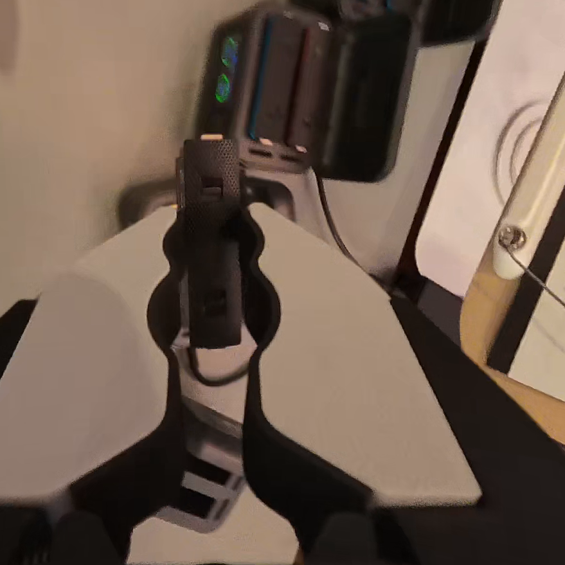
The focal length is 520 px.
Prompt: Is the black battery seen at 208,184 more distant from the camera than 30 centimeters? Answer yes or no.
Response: no

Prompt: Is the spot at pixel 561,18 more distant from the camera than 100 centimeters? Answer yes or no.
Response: no

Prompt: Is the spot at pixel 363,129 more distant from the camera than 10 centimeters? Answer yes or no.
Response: yes

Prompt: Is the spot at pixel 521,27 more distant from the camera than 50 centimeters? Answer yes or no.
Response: no

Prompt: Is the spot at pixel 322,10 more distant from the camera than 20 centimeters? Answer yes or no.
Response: yes

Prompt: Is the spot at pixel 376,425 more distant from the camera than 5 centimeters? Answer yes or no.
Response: yes

